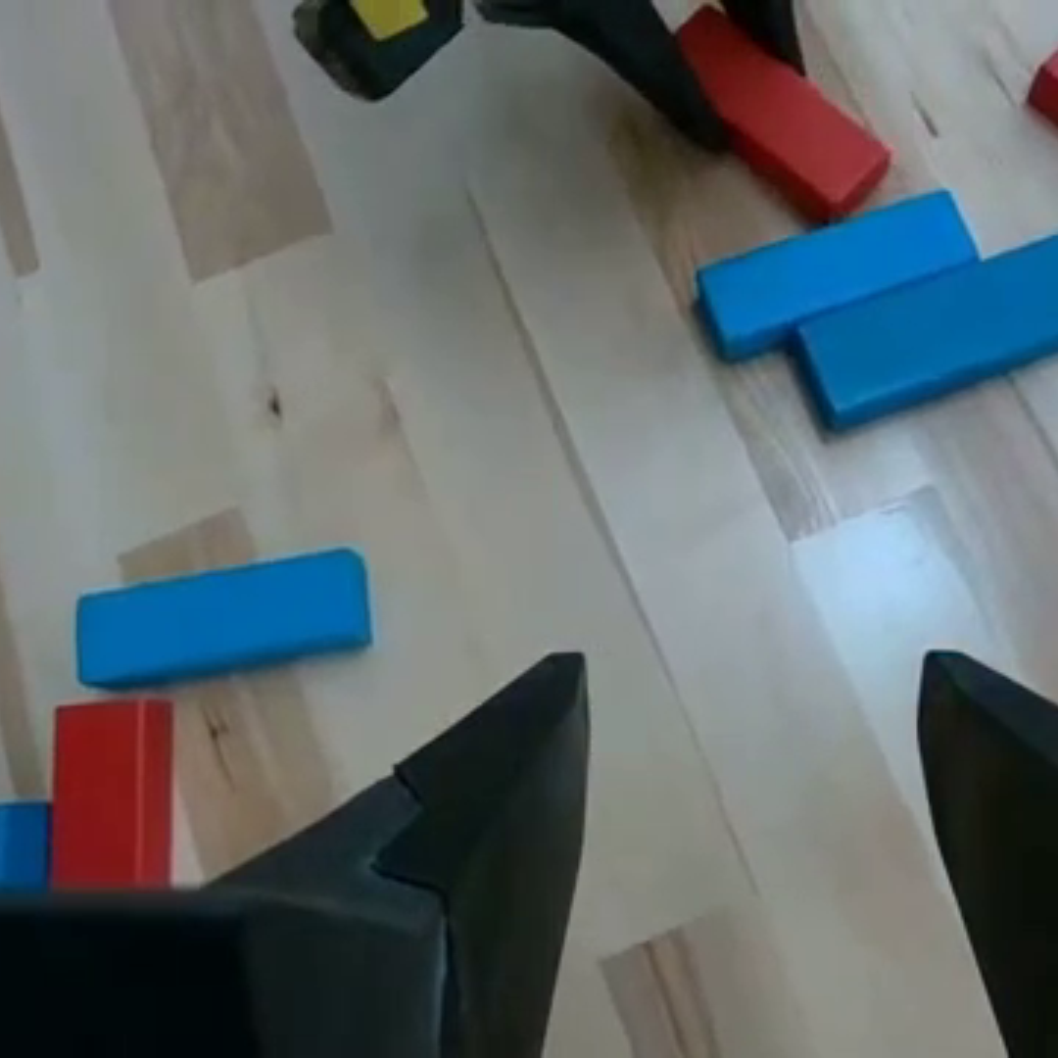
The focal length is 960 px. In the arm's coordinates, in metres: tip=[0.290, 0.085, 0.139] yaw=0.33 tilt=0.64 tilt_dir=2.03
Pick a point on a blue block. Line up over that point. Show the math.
Blue block: at (1009, 310)
Spot straight below the gripper: (761, 758)
Offset right in the picture ≈ 0.071 m
Offset up in the picture ≈ 0.117 m
Picture right, in the arm's axes = (cos(yaw), sin(yaw)) = (cos(0.33), sin(0.33)) = (0.946, 0.324)
Picture up, in the arm's axes = (-sin(yaw), cos(yaw)) = (-0.324, 0.946)
Move = offset right × picture right + offset up × picture up = 0.071 × (0.946, 0.324) + 0.117 × (-0.324, 0.946) = (0.029, 0.134) m
New position = tip + move = (0.290, 0.085) + (0.029, 0.134) = (0.319, 0.219) m
Distance to move = √(0.029² + 0.134²) = 0.137 m
Lined up before the move (within 0.02 m)? 0.137 ≥ 0.02, so no
